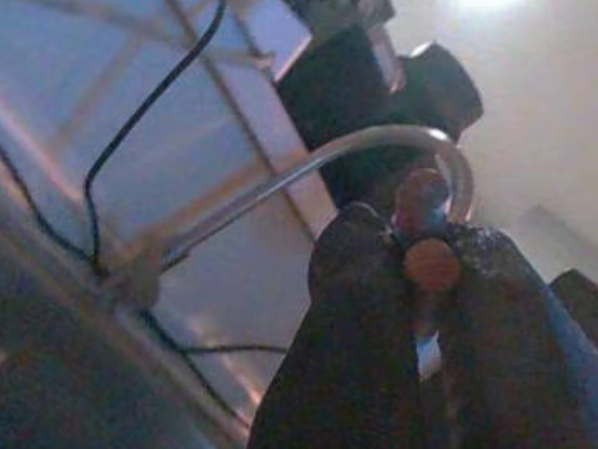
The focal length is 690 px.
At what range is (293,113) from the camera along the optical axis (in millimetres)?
623

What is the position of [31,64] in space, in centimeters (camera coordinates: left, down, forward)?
(18.9, -11.3, 49.5)

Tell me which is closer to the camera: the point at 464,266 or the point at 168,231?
the point at 464,266

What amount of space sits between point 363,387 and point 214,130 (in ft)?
1.623

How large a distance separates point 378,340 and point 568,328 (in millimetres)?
21

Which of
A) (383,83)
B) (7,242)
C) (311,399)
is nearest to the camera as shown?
(311,399)

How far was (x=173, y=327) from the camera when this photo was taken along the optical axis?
2.063 ft

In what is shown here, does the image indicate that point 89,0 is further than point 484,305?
Yes

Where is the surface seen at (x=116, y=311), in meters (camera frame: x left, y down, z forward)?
(0.145, 0.071, 0.562)

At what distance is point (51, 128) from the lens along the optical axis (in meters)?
0.521

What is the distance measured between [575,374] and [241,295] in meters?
0.576

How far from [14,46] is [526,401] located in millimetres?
495

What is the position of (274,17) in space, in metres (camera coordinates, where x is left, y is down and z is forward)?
(0.017, -0.148, 0.486)

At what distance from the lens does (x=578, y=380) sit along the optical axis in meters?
0.066

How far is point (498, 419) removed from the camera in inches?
2.57

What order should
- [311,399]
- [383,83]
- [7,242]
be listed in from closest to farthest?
[311,399] → [7,242] → [383,83]

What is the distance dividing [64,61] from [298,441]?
1.591ft

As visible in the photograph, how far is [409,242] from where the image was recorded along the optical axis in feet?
0.304

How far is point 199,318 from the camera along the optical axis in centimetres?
63.5

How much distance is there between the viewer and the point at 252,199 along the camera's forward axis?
0.536 metres

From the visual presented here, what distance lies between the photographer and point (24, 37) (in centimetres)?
48.4

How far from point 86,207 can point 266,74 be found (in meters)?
0.177

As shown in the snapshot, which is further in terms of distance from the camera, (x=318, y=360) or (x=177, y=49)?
(x=177, y=49)
